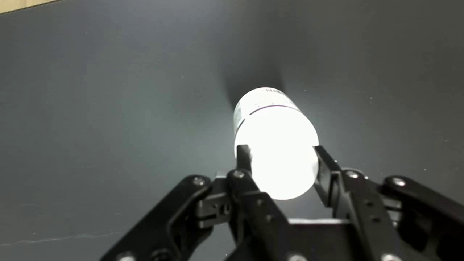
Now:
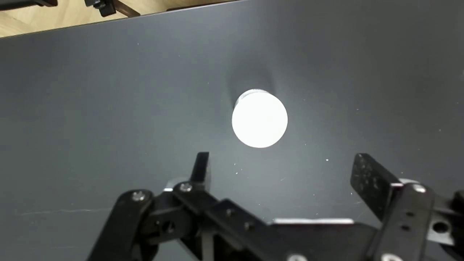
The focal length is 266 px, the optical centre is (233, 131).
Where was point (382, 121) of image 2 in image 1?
[401, 111]
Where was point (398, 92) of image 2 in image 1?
[421, 75]
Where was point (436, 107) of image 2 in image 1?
out of view
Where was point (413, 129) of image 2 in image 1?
[438, 119]
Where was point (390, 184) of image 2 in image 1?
on the gripper
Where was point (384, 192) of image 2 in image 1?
on the gripper
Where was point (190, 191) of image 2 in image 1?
on the gripper
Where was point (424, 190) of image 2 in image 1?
on the gripper
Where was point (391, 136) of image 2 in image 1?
[412, 128]
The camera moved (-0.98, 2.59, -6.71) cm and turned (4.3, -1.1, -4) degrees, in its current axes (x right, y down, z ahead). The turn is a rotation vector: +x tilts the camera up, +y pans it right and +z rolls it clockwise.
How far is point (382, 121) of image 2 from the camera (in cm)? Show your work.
Same point in image 1: (401, 111)
Lens distortion: small
Without the rotation = (401, 111) rotated by (-4.3, 1.1, 4) degrees = (408, 143)
Parallax in x = 408 − 382 = 26 px
Pixels from centre = 408 − 233 = 175 px
Depth = (focal length × move right − pixels from centre × move ahead) ÷ parallax = (266 × (-0.98) − 175 × (-6.71)) ÷ 26 = (-260.68 − (-1174.25)) ÷ 26 = 913.57 ÷ 26 = 35.1 cm
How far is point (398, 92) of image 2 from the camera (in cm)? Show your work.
Same point in image 1: (421, 75)
Lens distortion: small
Without the rotation = (421, 75) rotated by (-4.3, 1.1, 4) degrees = (429, 108)
Parallax in x = 429 − 398 = 31 px
Pixels from centre = 429 − 233 = 196 px
Depth = (focal length × move right − pixels from centre × move ahead) ÷ parallax = (266 × (-0.98) − 196 × (-6.71)) ÷ 31 = (-260.68 − (-1315.16)) ÷ 31 = 1054.48 ÷ 31 = 34.0 cm
